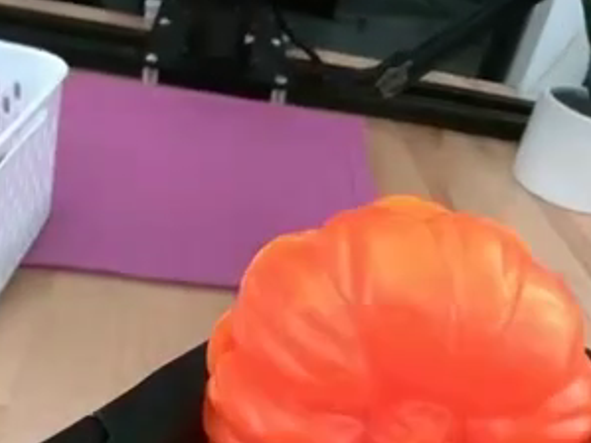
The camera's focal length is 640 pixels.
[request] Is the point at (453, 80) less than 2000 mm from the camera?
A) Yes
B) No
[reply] A)
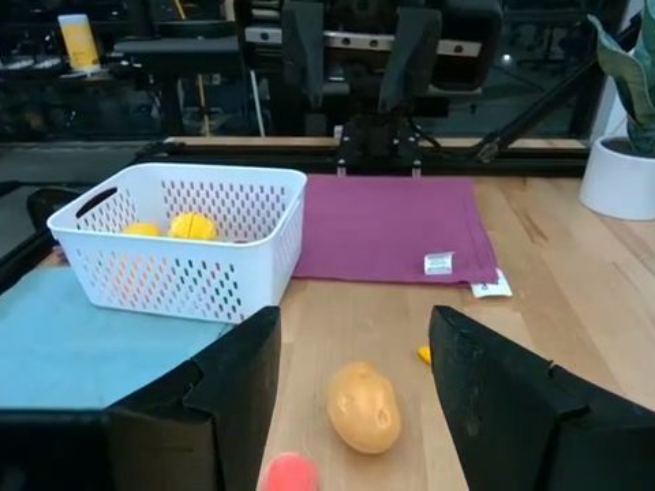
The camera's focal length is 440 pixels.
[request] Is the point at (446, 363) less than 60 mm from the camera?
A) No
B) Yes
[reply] A)
